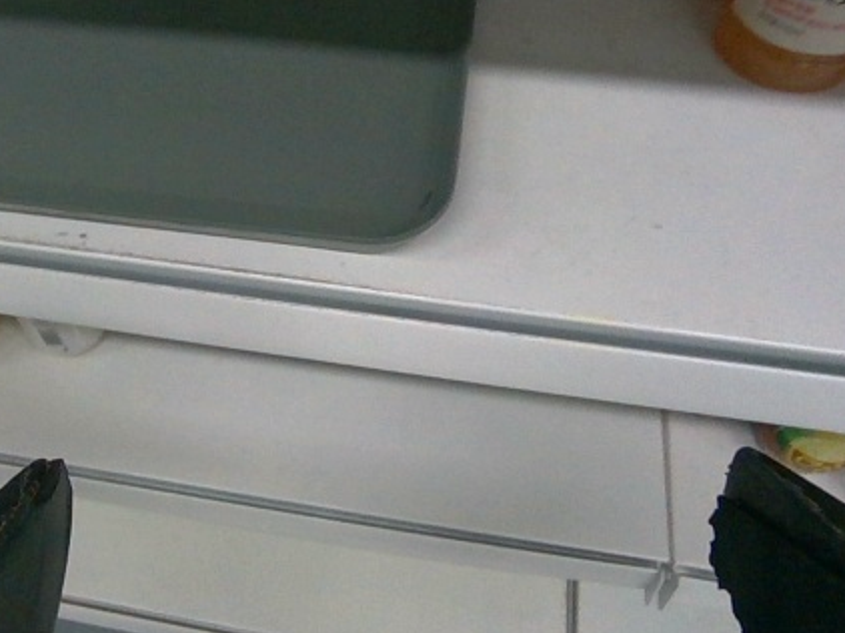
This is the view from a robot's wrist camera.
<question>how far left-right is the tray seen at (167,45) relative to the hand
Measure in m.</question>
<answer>0.082 meters left, roughly.</answer>
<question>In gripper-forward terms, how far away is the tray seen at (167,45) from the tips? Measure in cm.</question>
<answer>About 32.2 centimeters along the axis.</answer>
